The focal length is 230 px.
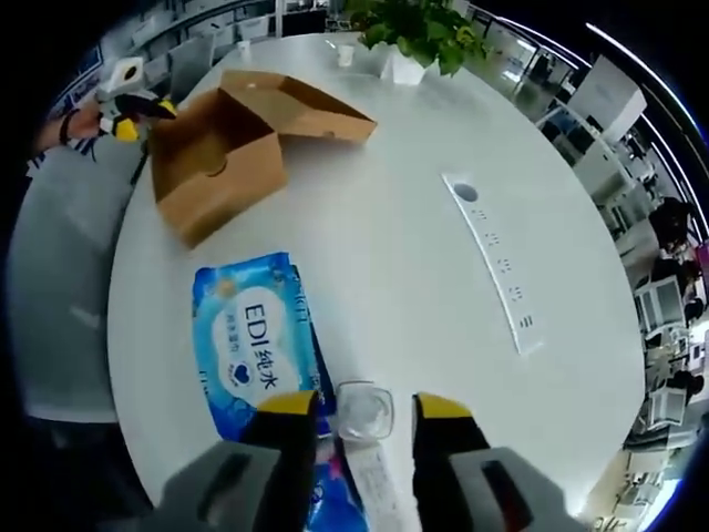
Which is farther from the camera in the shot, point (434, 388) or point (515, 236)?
point (515, 236)

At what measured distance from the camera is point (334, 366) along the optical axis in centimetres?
21.8

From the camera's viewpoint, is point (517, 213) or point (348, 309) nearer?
point (348, 309)

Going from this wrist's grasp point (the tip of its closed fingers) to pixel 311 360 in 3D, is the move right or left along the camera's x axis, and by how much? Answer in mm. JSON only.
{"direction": "left", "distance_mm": 56}

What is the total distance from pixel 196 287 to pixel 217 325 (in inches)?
1.73

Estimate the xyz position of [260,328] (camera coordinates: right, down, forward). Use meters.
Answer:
(-0.090, 0.037, 0.186)

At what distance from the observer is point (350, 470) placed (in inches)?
5.66

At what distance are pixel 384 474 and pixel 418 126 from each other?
521 mm

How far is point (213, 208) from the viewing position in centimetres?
21.9

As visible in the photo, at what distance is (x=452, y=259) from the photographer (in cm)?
27.5

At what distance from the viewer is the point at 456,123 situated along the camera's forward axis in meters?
0.404

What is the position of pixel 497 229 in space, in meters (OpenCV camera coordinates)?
(0.200, -0.084, 0.304)

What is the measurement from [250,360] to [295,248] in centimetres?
13.3

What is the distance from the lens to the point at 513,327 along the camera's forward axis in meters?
0.255

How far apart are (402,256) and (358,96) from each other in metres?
0.411

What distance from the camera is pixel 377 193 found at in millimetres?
295

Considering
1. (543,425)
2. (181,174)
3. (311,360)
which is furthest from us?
(181,174)

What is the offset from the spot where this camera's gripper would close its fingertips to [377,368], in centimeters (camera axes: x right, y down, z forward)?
(0.1, 2.7, 9.4)

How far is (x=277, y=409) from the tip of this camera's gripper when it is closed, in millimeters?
65

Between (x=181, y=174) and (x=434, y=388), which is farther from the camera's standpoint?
(x=181, y=174)

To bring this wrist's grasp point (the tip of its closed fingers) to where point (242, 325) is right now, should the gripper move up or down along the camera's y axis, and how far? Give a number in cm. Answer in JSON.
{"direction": "up", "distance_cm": 2.1}

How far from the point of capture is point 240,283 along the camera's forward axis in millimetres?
195

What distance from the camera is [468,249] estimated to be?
28.3 centimetres

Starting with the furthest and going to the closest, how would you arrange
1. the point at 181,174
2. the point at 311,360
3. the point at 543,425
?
the point at 181,174 → the point at 543,425 → the point at 311,360

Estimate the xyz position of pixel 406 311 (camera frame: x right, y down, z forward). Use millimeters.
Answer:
(43, 28, 245)

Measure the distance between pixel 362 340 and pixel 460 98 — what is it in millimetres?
716

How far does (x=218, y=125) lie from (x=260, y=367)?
1.534 feet
